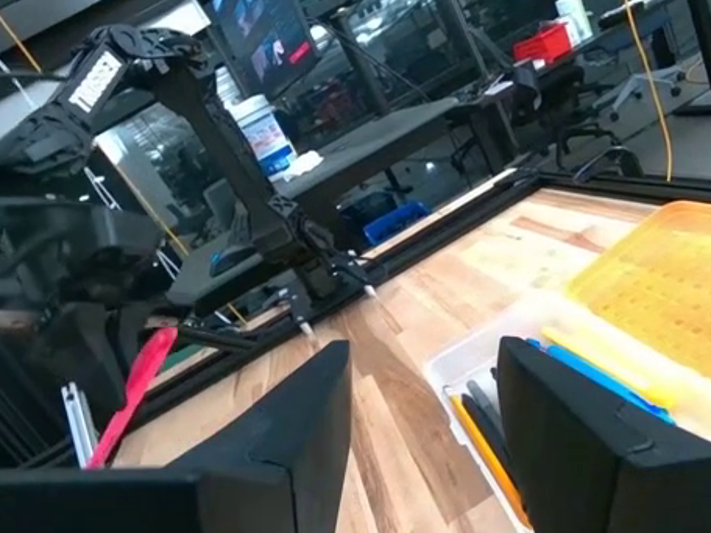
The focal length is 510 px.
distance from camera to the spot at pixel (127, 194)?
~350.2 cm.
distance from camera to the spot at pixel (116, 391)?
~36.1 cm.
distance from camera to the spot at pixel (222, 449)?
~6.1 cm.
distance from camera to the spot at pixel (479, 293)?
~56.9 cm.
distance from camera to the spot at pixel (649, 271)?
~42.5 cm.
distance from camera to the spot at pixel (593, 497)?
~6.4 cm.
